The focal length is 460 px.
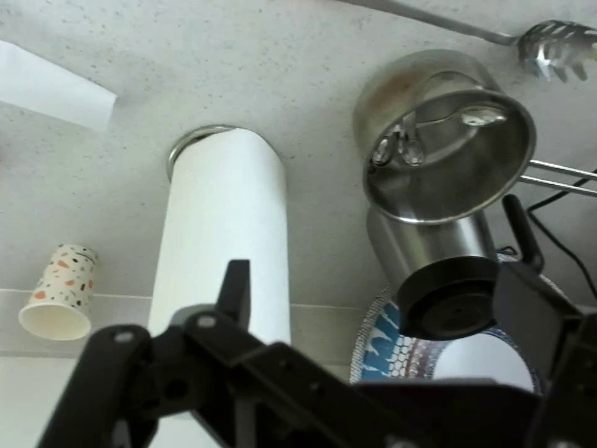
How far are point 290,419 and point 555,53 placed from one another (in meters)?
0.50

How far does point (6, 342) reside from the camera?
640mm

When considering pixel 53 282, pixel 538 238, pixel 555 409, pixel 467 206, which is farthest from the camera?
pixel 538 238

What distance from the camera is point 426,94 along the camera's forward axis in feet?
1.40

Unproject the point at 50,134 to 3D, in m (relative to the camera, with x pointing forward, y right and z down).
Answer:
(0.504, -0.278, -0.101)

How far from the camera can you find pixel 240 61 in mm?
462

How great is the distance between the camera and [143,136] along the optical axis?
1.697 feet

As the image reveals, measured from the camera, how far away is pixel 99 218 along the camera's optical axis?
0.60m

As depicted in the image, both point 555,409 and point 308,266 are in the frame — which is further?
point 308,266

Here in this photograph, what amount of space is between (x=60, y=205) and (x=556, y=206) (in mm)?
680

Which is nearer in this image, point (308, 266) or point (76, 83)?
point (76, 83)

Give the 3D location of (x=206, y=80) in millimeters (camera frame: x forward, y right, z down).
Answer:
(474, -96, -150)

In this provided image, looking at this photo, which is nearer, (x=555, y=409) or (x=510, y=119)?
(x=555, y=409)

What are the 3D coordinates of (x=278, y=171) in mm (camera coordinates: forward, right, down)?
(538, -24, -62)

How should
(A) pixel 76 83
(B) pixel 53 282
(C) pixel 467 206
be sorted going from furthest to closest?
(B) pixel 53 282 → (C) pixel 467 206 → (A) pixel 76 83

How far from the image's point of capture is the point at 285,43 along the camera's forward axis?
0.45m

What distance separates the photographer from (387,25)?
0.45 metres

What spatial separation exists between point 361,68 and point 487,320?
323 mm

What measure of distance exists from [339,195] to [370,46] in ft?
0.67

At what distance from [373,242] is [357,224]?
0.05 meters

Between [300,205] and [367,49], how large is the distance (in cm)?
22.5

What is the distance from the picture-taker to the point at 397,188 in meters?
0.52

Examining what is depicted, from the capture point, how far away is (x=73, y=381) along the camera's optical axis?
0.301ft
